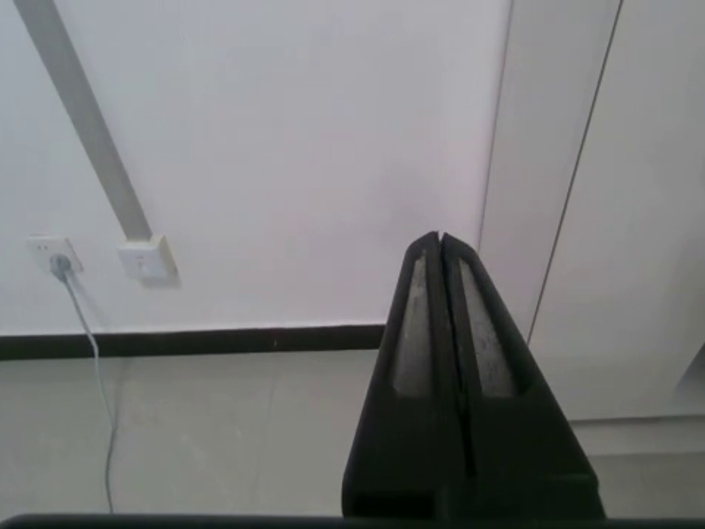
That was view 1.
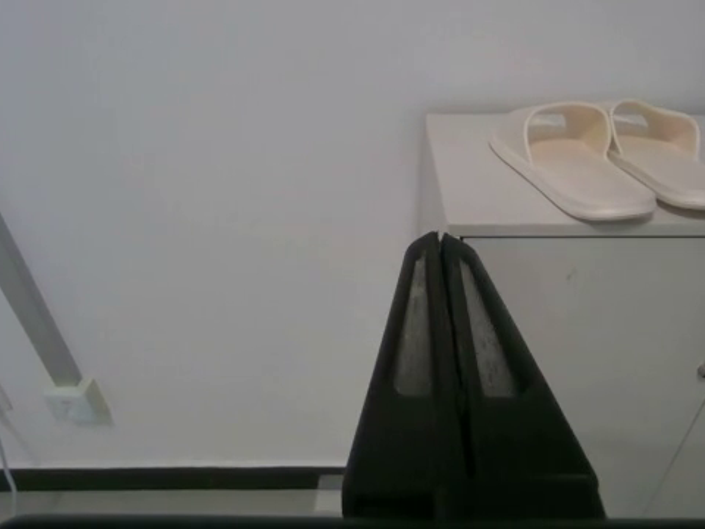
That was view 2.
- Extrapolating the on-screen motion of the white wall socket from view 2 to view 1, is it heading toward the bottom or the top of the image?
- the top
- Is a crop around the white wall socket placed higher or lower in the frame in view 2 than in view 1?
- lower
